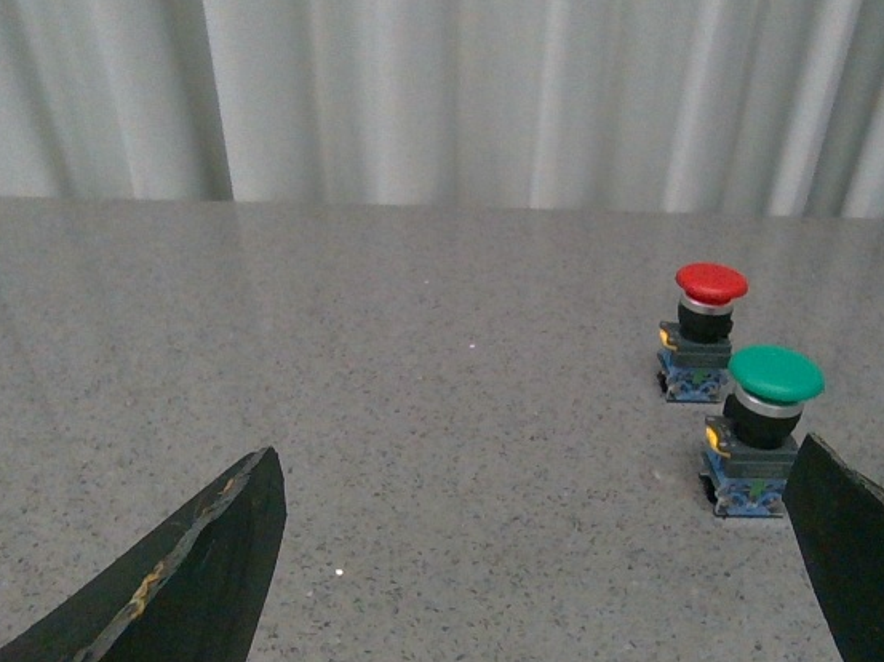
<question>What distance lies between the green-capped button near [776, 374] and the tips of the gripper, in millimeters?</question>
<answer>204 mm</answer>
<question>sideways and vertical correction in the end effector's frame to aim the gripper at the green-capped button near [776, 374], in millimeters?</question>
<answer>Right: 121 mm, down: 81 mm</answer>
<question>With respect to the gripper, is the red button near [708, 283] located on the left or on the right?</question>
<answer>Right</answer>
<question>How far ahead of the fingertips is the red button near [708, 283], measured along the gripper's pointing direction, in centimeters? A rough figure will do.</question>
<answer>23 cm</answer>
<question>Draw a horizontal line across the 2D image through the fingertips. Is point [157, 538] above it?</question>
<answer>No</answer>
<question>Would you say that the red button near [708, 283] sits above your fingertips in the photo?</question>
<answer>Yes</answer>
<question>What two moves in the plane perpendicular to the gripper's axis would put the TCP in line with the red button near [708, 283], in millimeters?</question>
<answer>Right: 121 mm, down: 81 mm</answer>
